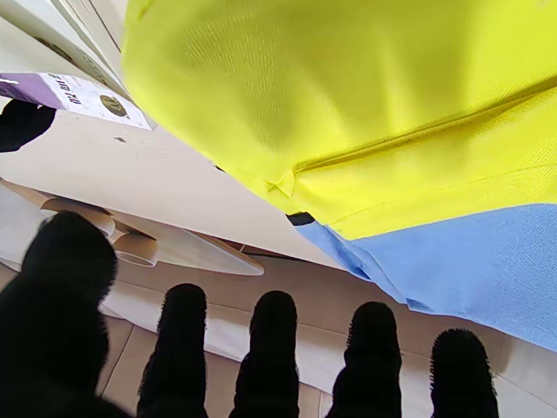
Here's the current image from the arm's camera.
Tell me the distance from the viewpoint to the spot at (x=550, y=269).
193 mm
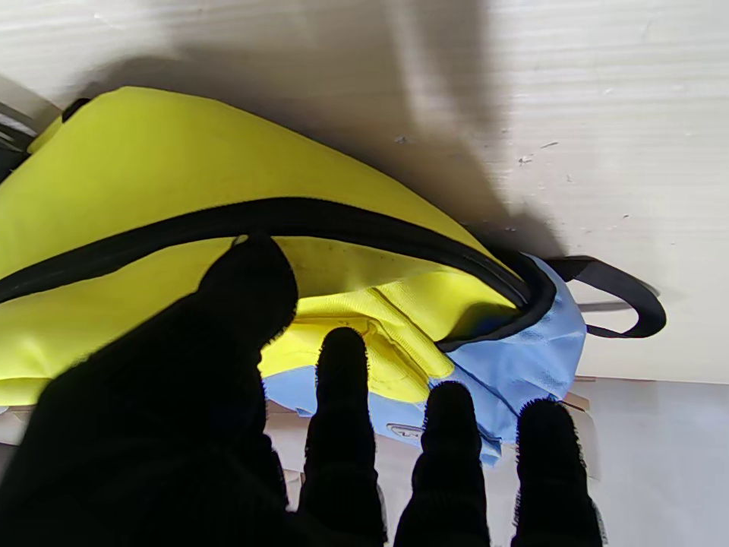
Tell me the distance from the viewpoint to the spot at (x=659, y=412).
587 mm
